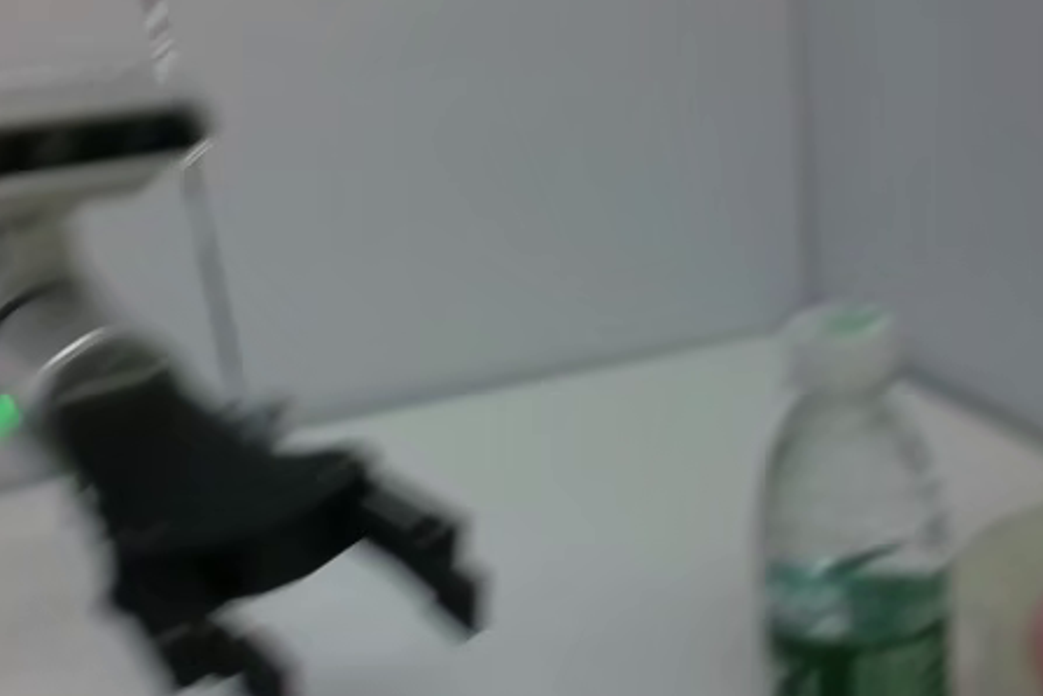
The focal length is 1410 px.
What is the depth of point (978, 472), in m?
0.730
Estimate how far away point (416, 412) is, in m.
0.904
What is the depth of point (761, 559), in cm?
45.0
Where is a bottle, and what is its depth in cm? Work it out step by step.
Position in the image: (852, 496)
Endpoints: (763, 580), (947, 571)
Apparent size = √((947 - 763)² + (580 - 571)²) = 184 px
Actual size ≈ 5.5 cm
Distance = focal length × actual size / apparent size = 1410 × 5.5 / 184 = 42.1 cm
